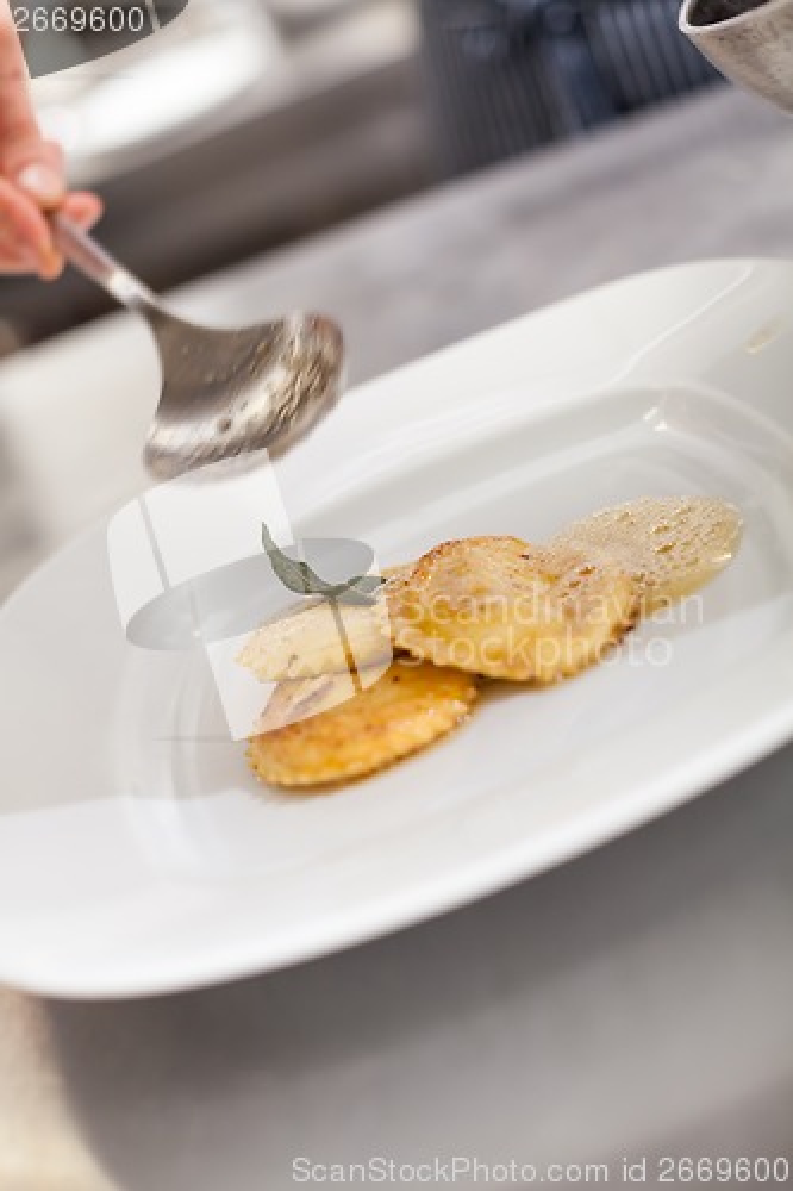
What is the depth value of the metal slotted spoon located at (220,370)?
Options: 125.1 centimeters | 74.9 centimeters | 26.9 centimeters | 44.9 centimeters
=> 74.9 centimeters
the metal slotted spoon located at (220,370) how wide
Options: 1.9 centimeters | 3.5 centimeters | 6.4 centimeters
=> 6.4 centimeters
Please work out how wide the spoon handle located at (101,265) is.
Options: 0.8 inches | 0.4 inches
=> 0.4 inches
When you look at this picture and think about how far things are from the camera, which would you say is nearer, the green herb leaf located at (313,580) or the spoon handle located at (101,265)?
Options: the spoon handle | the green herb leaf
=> the green herb leaf
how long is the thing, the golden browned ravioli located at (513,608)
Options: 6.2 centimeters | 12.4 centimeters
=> 6.2 centimeters
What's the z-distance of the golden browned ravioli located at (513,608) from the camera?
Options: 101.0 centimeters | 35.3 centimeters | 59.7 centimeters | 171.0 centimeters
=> 59.7 centimeters
